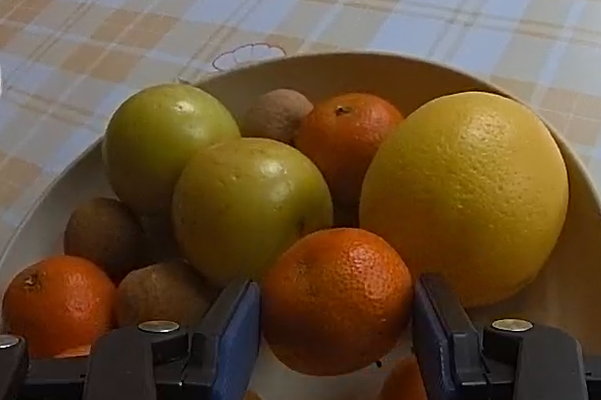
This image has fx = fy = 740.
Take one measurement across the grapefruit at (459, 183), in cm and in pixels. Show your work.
Real size ≈ 5.5 cm
Edge pixels: (384, 137), (556, 243)
Apparent size = √((556 - 384)² + (243 - 137)²) = 202 px
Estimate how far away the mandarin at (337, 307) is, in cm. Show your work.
Real size ≈ 2.8 cm
Edge pixels: (337, 228), (337, 375)
Apparent size = 375 - 228 = 147 px
Distance from the camera = focal length × real size / apparent size = 740 × 2.8 / 147 = 14.1 cm
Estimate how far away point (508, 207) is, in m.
0.178
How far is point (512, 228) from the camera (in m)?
0.178
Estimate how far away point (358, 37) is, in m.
0.318
